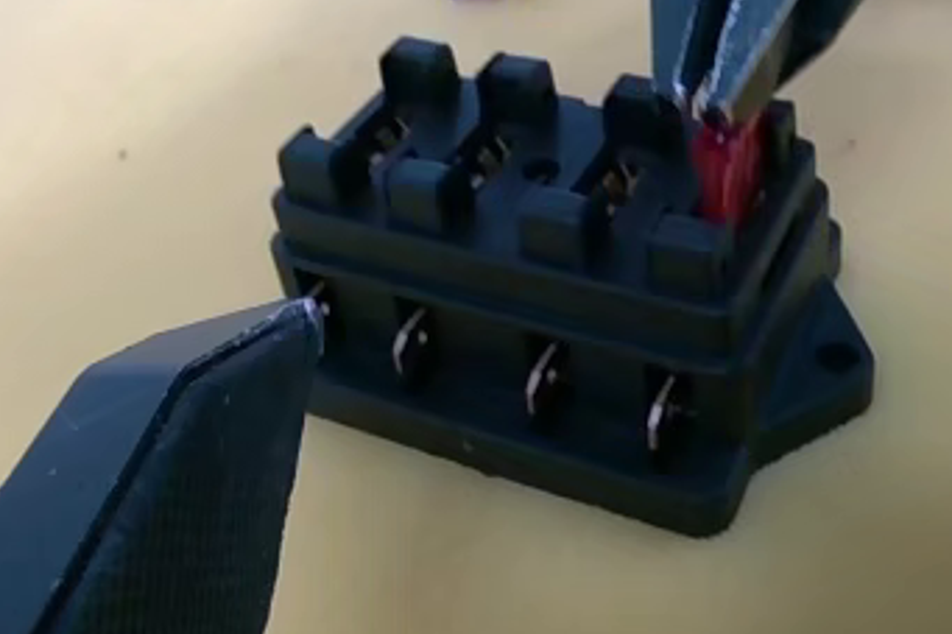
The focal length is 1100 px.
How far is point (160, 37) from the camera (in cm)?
24.6
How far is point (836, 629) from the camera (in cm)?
11.1
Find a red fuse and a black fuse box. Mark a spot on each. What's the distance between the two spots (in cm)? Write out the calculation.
Red fuse: pixel (724, 152), depth ≈ 11.9 cm
Black fuse box: pixel (540, 314), depth ≈ 12.7 cm
Offset in the image plane ≈ 2.7 cm
Depth offset = 12.7 − 11.9 = 0.8 cm
Distance = √(offset in the image plane² + depth offset²) = √(2.7² + 0.8²) = 2.8 cm
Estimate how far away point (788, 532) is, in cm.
12.2
